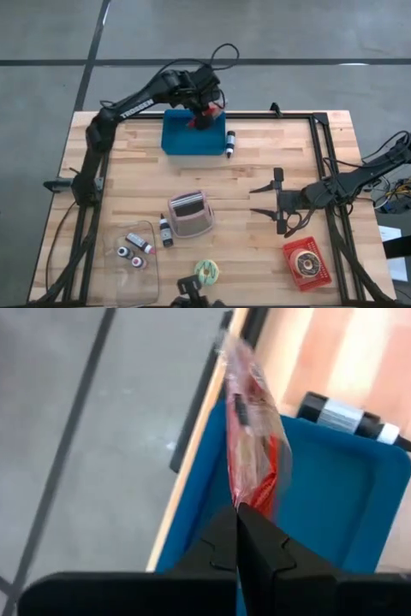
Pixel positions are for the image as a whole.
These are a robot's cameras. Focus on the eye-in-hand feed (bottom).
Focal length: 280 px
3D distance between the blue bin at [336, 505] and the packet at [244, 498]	9.2 in
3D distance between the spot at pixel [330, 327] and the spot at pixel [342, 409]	4.5 in
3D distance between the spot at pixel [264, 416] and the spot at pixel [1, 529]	78.8 in
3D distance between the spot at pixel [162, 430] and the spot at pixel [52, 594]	52.2 in
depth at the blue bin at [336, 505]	11.7 in
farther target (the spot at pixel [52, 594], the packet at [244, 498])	The packet at [244, 498]
